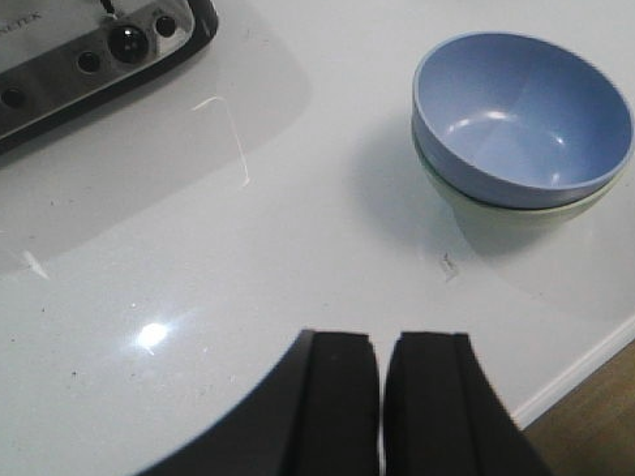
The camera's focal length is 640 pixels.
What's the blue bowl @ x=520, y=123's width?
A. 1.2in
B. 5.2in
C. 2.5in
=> B
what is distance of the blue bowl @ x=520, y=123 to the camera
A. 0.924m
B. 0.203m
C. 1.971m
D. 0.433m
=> D
